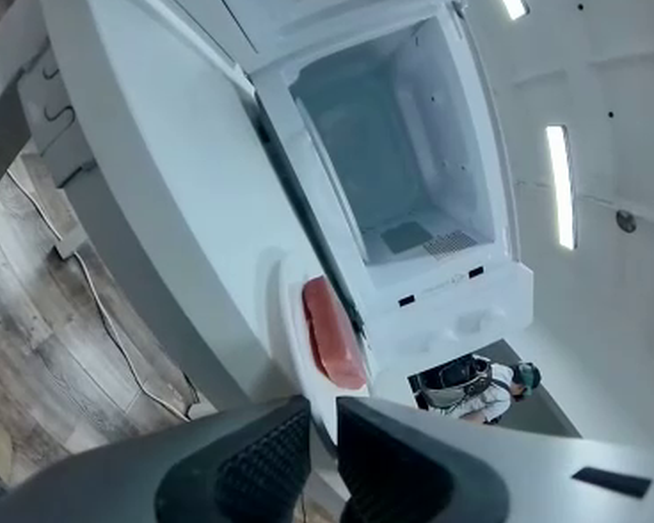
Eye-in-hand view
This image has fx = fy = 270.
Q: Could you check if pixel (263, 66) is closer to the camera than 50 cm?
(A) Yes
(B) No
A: A
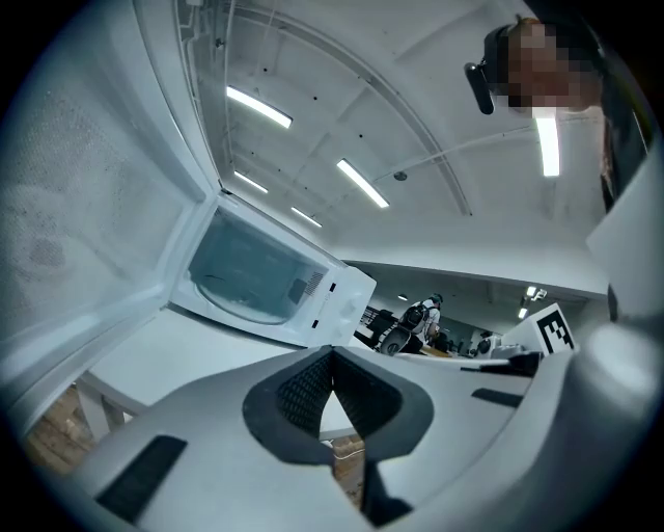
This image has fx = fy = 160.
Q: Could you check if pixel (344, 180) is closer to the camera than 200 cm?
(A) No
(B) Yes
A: A
